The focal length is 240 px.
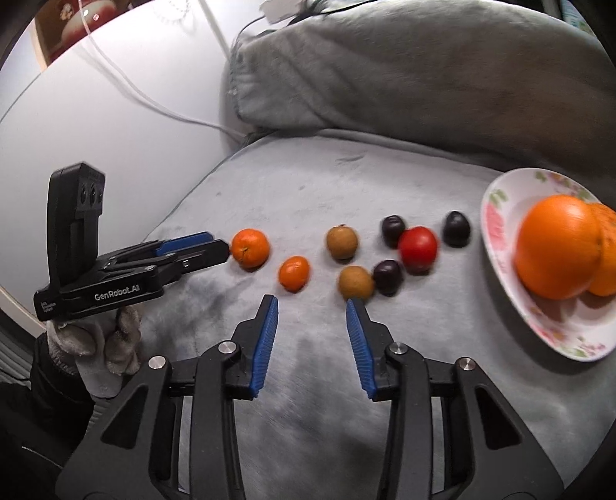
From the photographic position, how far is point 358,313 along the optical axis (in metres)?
0.103

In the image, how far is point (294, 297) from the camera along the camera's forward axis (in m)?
0.185

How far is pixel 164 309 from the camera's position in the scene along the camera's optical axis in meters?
0.220

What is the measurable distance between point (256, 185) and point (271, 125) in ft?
0.454

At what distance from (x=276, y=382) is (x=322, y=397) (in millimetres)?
35

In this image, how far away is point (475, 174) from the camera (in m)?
0.201

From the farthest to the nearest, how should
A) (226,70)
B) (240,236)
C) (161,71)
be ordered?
1. (226,70)
2. (161,71)
3. (240,236)

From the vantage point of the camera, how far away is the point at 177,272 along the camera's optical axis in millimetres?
148

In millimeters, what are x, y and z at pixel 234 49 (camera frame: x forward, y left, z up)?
(312, 137, 356)

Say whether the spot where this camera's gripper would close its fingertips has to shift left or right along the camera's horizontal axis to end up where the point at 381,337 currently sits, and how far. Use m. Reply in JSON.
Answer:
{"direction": "right", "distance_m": 0.027}

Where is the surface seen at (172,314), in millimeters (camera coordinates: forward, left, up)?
(211, 143, -76)

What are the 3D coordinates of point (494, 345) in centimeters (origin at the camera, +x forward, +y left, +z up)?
(10.7, -12.0, -6.6)

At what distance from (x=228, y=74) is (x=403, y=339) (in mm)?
498

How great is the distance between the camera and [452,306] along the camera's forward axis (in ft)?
0.448

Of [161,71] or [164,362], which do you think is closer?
[164,362]

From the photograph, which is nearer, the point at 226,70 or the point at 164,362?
the point at 164,362

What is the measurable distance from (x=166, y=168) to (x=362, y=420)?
0.437 metres

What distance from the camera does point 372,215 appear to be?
8.46 inches

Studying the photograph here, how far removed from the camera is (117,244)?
0.308 metres

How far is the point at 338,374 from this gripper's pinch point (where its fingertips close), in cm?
5.1

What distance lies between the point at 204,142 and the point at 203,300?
31.4 centimetres

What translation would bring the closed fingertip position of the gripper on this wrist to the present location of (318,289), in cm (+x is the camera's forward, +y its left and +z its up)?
(5.5, -0.6, 0.0)

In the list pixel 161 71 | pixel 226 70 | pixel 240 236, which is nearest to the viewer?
pixel 240 236

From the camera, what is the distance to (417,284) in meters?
0.157

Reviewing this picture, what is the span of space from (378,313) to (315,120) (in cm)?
30.9

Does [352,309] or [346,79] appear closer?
[352,309]

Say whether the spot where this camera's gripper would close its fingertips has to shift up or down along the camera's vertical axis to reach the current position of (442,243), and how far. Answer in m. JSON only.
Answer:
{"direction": "up", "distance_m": 0.036}
